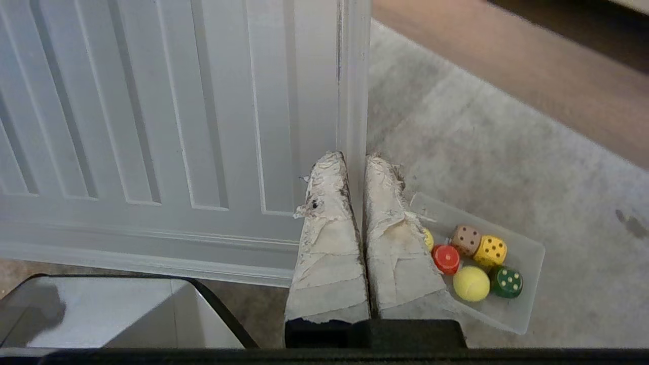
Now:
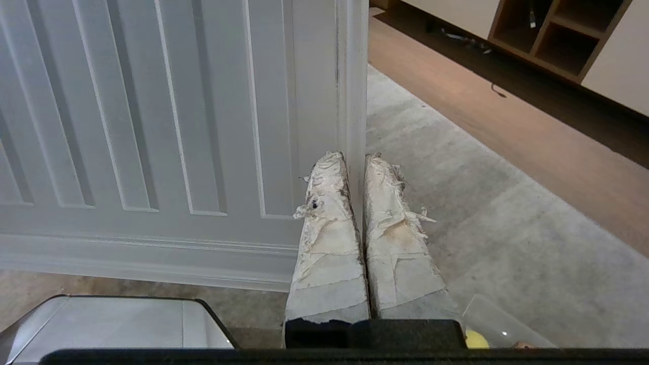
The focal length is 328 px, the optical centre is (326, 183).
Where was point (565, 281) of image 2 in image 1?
[495, 162]
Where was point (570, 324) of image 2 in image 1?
[500, 200]
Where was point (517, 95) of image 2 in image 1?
out of view
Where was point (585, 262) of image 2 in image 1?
[511, 141]
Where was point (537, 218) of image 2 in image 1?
[467, 107]
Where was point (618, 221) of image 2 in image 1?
[539, 95]
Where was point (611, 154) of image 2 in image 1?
[532, 28]
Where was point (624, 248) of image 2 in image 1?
[544, 119]
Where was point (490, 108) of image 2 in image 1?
out of view
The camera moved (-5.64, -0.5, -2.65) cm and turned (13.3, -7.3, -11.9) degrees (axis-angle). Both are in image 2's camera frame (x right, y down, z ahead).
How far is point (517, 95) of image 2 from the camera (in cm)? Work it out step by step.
Same point in image 1: out of view, so can't triangulate
Depth ≈ 122.5 cm
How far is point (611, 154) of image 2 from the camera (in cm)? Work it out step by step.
Same point in image 1: (532, 28)
Lens distortion: small
With the camera's turn undone = (532, 28) rotated by (-13.3, 7.3, 11.9) degrees = (600, 153)
Disparity in x = 600 − 611 = -11 px
Pixels from centre = 600 − 326 = 274 px
Depth = (focal length × move right − pixels from centre × move ahead) / disparity = (328 × (-5.64) − 274 × (-2.65)) / (-11) = (-1849.92 − (-726.1)) / (-11) = -1123.82 / (-11) = 102.2 cm
